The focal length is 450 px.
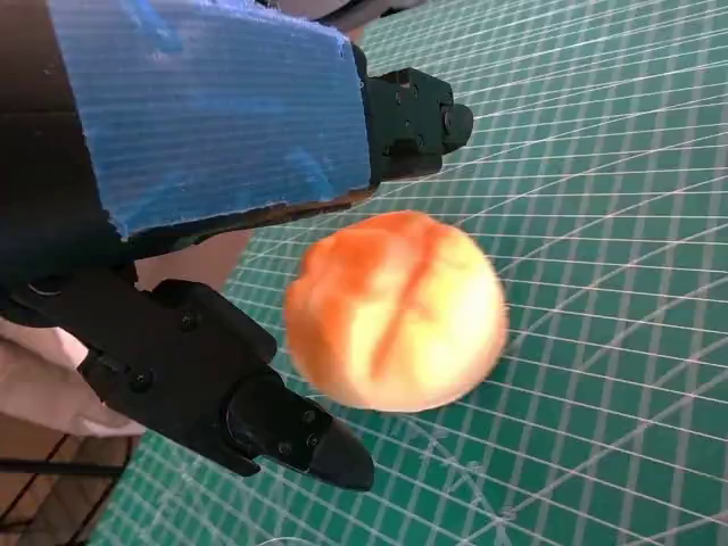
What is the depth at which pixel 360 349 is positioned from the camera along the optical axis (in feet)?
0.44

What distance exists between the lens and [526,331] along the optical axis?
15.4cm

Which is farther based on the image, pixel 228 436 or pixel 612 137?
pixel 612 137

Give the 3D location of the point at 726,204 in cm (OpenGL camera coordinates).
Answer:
(11.5, 2.3, -14.0)

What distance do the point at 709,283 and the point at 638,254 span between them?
0.070 feet

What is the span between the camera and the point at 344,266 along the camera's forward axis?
0.15 m

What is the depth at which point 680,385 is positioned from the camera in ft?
0.40

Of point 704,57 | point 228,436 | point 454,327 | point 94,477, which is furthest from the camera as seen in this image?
point 94,477

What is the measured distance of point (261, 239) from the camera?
0.27 metres

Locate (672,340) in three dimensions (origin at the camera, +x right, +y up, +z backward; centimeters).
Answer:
(9.1, -1.9, -12.9)

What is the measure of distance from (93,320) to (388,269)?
0.09m

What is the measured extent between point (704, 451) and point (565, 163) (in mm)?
112

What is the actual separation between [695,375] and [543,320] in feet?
0.15

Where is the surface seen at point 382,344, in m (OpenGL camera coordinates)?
(0.006, -0.020, -0.132)

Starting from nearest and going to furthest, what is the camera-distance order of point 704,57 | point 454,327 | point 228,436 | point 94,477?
1. point 228,436
2. point 454,327
3. point 704,57
4. point 94,477

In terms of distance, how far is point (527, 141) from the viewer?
0.644ft

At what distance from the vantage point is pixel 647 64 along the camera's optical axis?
18.3 centimetres

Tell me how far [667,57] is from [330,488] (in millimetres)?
215

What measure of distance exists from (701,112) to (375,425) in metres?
0.16

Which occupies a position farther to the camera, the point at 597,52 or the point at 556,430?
the point at 597,52

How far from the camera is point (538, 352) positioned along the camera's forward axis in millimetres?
148

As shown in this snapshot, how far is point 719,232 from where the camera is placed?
13.7cm

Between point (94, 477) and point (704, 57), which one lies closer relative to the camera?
point (704, 57)
